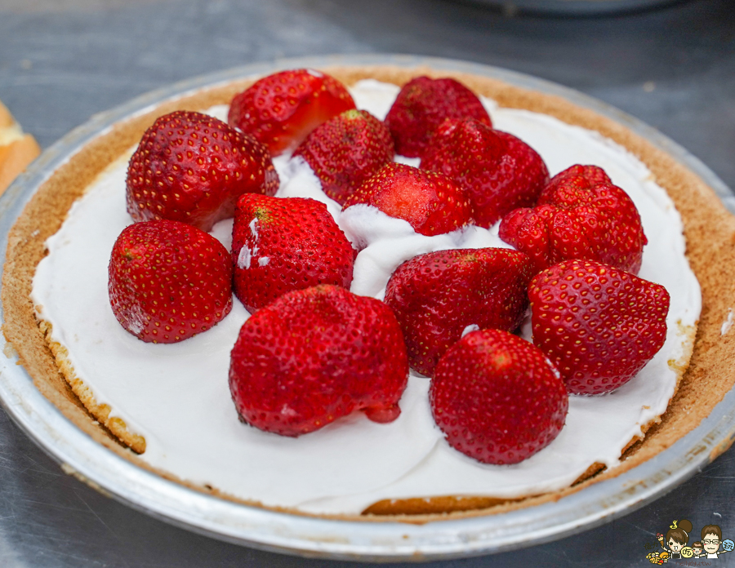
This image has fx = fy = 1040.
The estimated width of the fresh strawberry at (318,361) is 2in.
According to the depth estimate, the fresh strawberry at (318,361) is 11in from the camera.
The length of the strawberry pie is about 8in.
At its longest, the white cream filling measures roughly 7in.
